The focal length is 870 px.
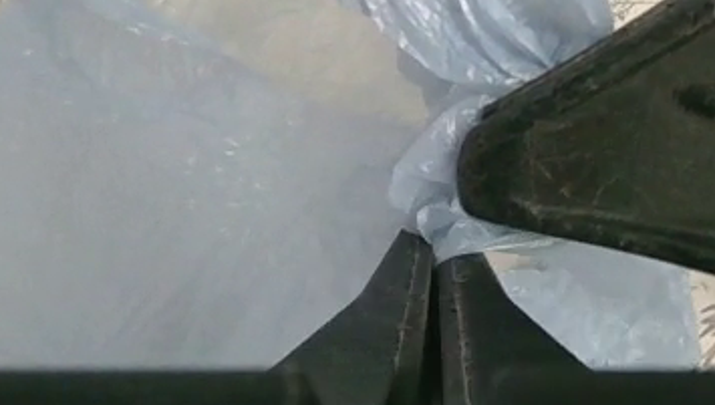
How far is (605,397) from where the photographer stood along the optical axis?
3.4 cm

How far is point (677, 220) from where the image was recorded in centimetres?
12.1

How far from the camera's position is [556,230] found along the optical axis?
0.124 metres

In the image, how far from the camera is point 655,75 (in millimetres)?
116

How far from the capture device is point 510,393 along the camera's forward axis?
35 mm

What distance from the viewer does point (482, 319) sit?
10.0 cm

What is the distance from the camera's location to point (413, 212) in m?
0.137
